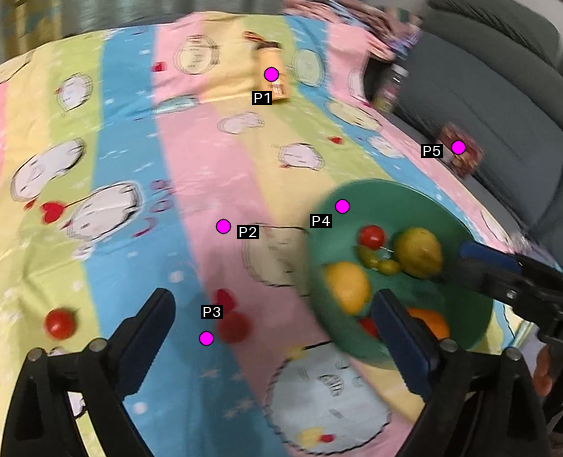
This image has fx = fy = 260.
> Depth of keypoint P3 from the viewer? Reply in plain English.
Roughly 0.210 m.
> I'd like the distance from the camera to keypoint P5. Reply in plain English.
0.513 m.
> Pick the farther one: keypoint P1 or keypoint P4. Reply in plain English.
That would be keypoint P1.
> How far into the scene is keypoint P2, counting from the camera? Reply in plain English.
Somewhere near 0.264 m.
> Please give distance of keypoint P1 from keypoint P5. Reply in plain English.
Roughly 0.486 m in a straight line.
